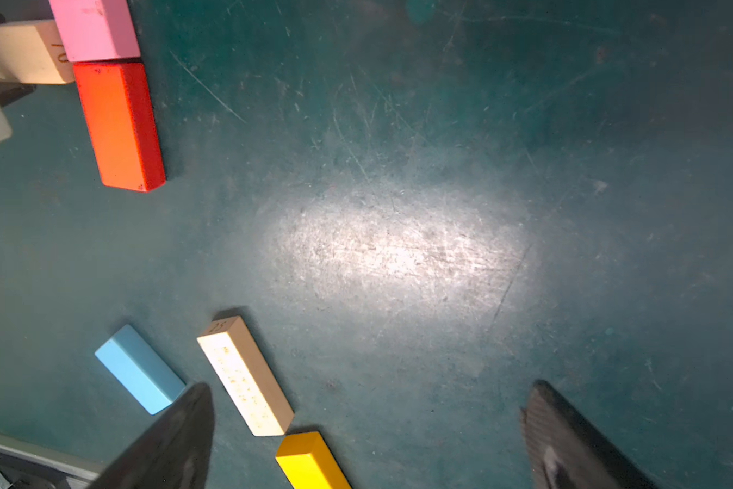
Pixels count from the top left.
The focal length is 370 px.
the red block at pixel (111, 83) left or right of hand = Left.
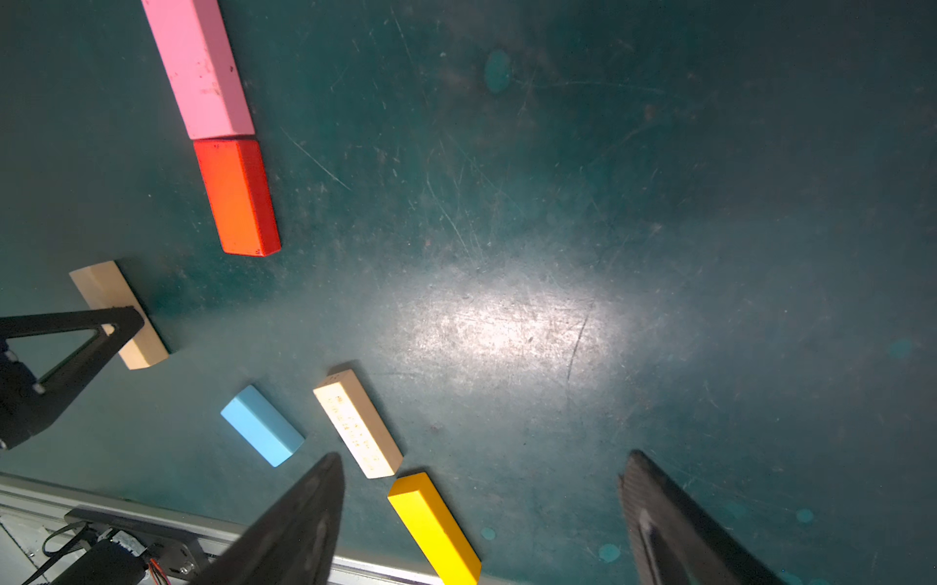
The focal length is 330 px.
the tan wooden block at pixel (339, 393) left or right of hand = Left.
